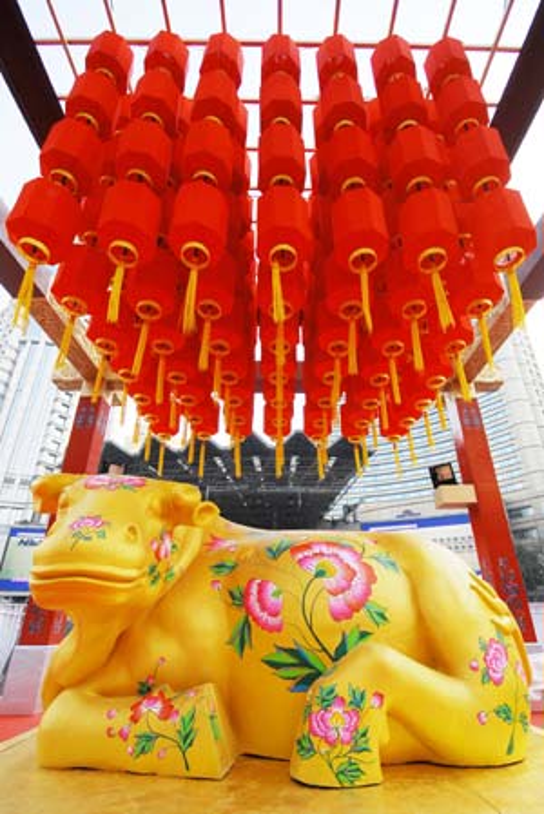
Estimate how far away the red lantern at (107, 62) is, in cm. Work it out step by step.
Endpoints: (90, 45), (131, 71)
True span ≈ 20.3 cm
Span in the image = √((131 − 90)² + (71 − 45)²) = 49 px
Focal length ≈ 430 px
Depth = focal length × true span ÷ span in the image = 430 × 20.3 ÷ 49 = 178.1 cm
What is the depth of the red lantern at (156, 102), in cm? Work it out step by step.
Endpoints: (136, 86), (179, 109)
True span ≈ 18.9 cm
Span in the image = √((179 − 136)² + (109 − 86)²) = 49 px
Depth = focal length × true span ÷ span in the image = 430 × 18.9 ÷ 49 = 165.9 cm
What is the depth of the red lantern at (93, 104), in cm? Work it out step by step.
Endpoints: (105, 74), (81, 120)
True span ≈ 19.8 cm
Span in the image = √((105 − 81)² + (120 − 74)²) = 52 px
Depth = focal length × true span ÷ span in the image = 430 × 19.8 ÷ 52 = 163.7 cm
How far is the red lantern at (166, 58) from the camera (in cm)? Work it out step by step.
Endpoints: (179, 37), (179, 90)
True span ≈ 22.6 cm
Span in the image = 90 − 37 = 53 px
Depth = focal length × true span ÷ span in the image = 430 × 22.6 ÷ 53 = 183.4 cm
